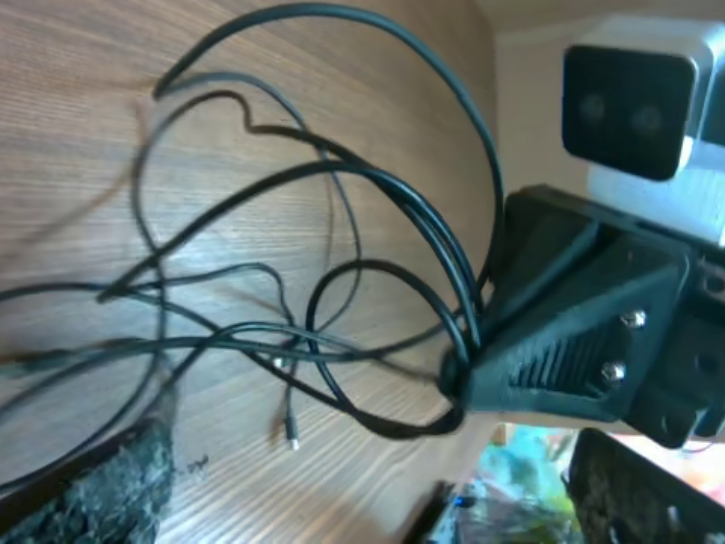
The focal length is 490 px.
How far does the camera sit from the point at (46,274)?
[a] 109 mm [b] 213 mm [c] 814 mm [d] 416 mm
b

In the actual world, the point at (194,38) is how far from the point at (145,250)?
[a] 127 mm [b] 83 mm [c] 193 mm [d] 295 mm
a

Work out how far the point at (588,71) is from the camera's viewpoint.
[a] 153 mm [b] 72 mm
a

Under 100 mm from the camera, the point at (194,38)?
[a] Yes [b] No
b

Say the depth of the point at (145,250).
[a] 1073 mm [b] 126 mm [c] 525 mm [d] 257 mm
d

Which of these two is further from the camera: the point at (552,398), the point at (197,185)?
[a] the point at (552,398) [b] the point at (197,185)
b

